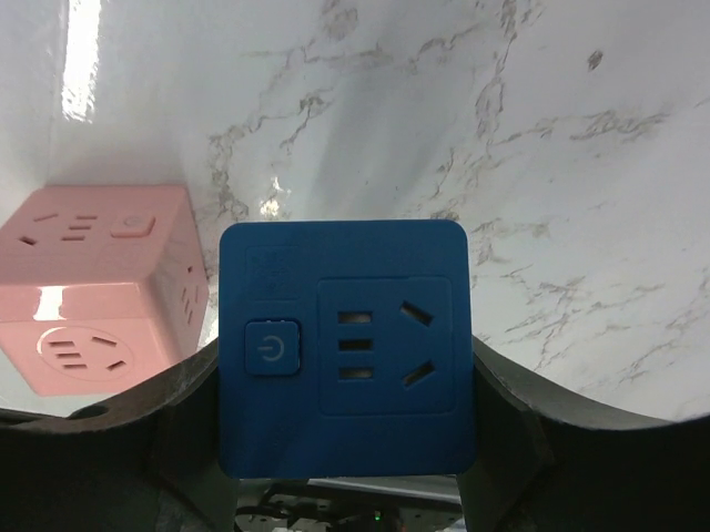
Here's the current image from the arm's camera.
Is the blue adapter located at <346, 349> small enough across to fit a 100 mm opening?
yes

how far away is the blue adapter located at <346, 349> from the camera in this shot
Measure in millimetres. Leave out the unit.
98

